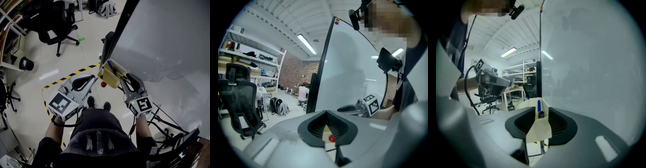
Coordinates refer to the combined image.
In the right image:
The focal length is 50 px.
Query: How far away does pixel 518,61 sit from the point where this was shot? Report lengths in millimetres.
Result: Around 2929 mm.
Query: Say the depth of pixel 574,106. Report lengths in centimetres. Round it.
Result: It's 8 cm away.
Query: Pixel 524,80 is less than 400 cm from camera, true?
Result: yes
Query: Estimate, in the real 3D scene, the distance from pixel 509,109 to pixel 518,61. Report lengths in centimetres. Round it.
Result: roughly 285 cm
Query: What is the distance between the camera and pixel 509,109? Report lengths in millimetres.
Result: I'd estimate 1240 mm.
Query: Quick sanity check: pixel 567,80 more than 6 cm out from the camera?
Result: yes
